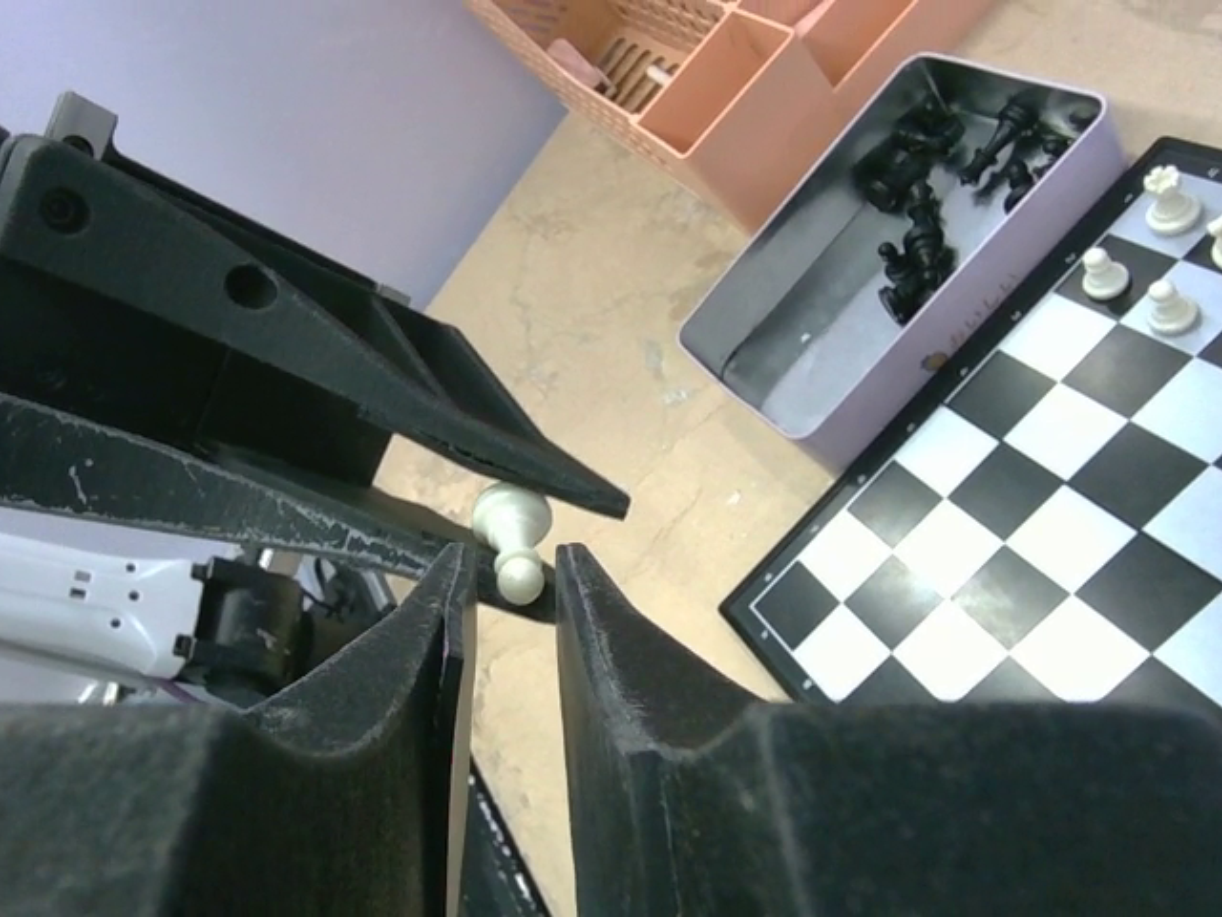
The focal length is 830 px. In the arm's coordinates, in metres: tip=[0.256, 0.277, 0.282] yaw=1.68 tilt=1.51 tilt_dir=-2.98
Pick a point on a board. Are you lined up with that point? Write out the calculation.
Board: at (1056, 549)
Going straight down, the gripper lands at: (524, 561)
Gap right in the image ≈ 0.049 m
Gap up in the image ≈ 0.082 m
Image right, in the arm's axes = (cos(yaw), sin(yaw)) = (cos(1.68), sin(1.68)) = (-0.109, 0.994)
Image up, in the arm's axes = (-sin(yaw), cos(yaw)) = (-0.994, -0.109)
Move = gap right × image right + gap up × image up = 0.049 × (-0.109, 0.994) + 0.082 × (-0.994, -0.109) = (-0.087, 0.040) m
Goal = tip + move = (0.256, 0.277) + (-0.087, 0.040) = (0.169, 0.317) m
Length of the move = √((-0.087)² + 0.040²) = 0.096 m
Lined up (within 0.02 m)? 0.096 ≥ 0.02, so no
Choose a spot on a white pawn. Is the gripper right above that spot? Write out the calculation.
White pawn: at (510, 511)
Going straight down, the gripper lands at: (524, 561)
Gap right in the image ≈ -0.002 m
Gap up in the image ≈ 0.010 m
Image right, in the arm's axes = (cos(yaw), sin(yaw)) = (cos(1.68), sin(1.68)) = (-0.109, 0.994)
Image up, in the arm's axes = (-sin(yaw), cos(yaw)) = (-0.994, -0.109)
Move = gap right × image right + gap up × image up = -0.002 × (-0.109, 0.994) + 0.010 × (-0.994, -0.109) = (-0.010, -0.003) m
Goal = tip + move = (0.256, 0.277) + (-0.010, -0.003) = (0.246, 0.274) m
Length of the move = √((-0.010)² + (-0.003)²) = 0.010 m
Lined up (within 0.02 m)? 0.010 < 0.02, so yes
